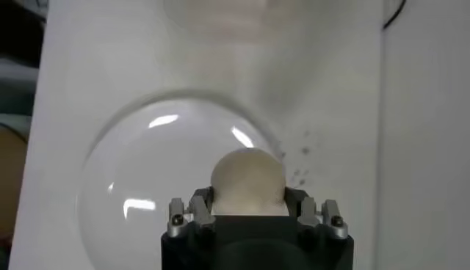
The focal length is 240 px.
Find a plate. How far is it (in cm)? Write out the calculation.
Location: (132, 176)
Endpoints: (87, 248), (222, 107)
Apparent span = √((222 - 87)² + (248 - 107)²) = 195 px
Actual span ≈ 28.2 cm
Depth = focal length · actual span / apparent span = 240 · 28.2 / 195 = 34.7 cm
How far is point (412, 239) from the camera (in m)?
0.391
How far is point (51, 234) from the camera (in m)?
0.339
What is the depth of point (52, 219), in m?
0.340
